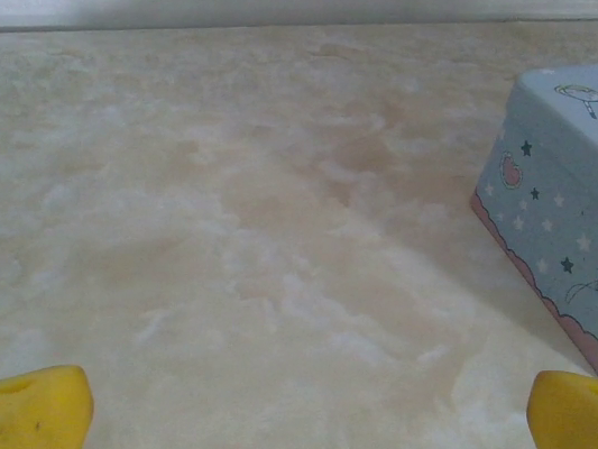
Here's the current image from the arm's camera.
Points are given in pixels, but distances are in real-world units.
est. distance the point at x=562, y=420 to the point at x=596, y=211 = 4 in
estimated depth of the point at x=328, y=146 = 11 in
camera distance the point at x=253, y=19 minus the point at x=85, y=274 = 8 in
the point at x=562, y=420 observed depth = 3 in
camera-to-point at x=596, y=211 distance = 7 in
the point at x=253, y=19 / the point at x=402, y=30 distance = 6 in
